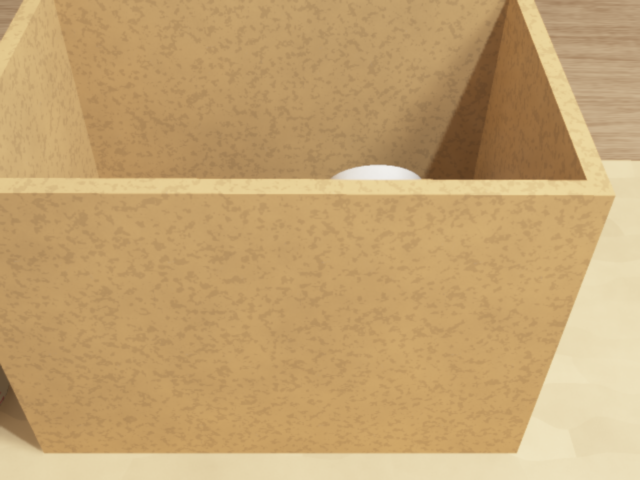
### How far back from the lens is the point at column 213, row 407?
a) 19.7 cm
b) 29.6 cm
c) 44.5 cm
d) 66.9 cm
c

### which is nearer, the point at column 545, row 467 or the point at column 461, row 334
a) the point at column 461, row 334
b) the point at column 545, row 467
a

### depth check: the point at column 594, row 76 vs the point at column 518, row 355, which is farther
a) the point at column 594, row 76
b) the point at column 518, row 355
a

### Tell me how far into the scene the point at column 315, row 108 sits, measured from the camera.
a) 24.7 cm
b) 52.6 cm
b

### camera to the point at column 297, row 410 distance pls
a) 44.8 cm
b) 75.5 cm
a

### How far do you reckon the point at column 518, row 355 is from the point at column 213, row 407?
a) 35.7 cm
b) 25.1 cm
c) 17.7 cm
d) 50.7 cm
c

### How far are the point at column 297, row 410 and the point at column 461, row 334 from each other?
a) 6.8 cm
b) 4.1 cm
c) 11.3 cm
c

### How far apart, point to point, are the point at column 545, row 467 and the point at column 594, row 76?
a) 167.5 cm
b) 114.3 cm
a

